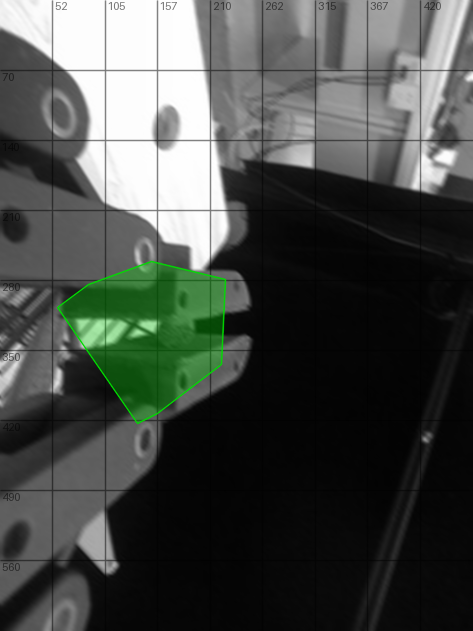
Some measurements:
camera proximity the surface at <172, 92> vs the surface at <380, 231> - the surface at <172, 92>
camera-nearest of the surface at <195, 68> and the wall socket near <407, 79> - the surface at <195, 68>
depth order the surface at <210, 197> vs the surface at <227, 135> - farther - the surface at <227, 135>
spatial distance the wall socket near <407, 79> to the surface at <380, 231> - 0.49 m
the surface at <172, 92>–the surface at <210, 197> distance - 0.18 m
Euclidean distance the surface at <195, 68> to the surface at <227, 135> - 1.31 m
